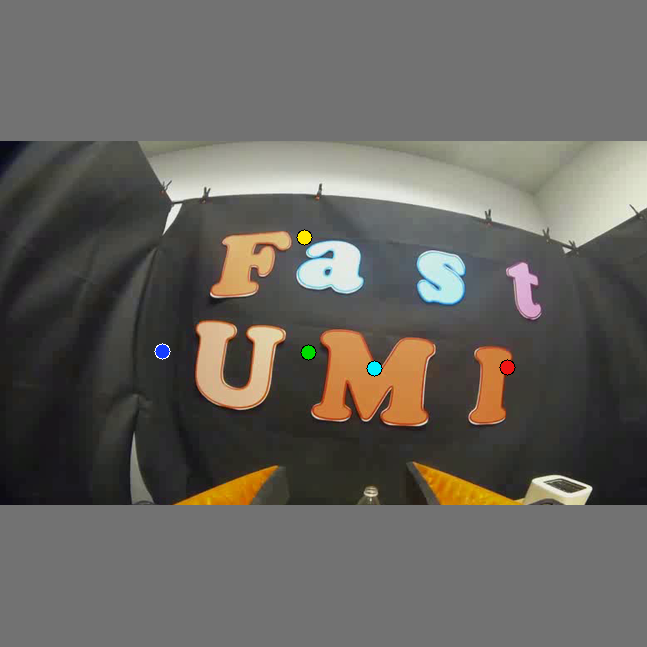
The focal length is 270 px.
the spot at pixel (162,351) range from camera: 81.4 centimetres
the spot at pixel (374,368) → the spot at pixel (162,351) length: 72.2 centimetres
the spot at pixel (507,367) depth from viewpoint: 68.2 centimetres
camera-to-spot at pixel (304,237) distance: 92.3 centimetres
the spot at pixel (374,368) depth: 74.6 centimetres
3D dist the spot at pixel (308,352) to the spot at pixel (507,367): 62.7 centimetres
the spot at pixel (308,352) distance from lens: 77.8 centimetres
